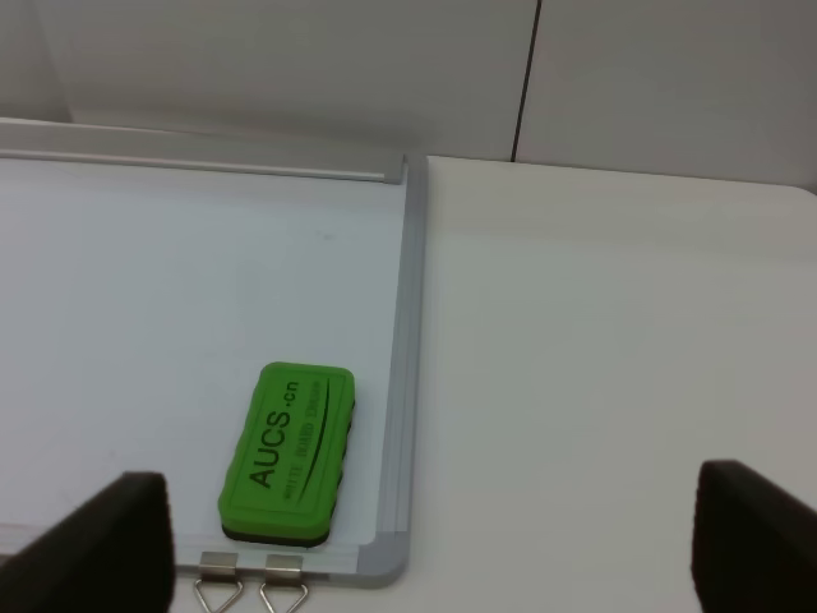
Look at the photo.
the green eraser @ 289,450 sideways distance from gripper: Left 6 centimeters.
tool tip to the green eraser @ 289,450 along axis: 26 centimeters.
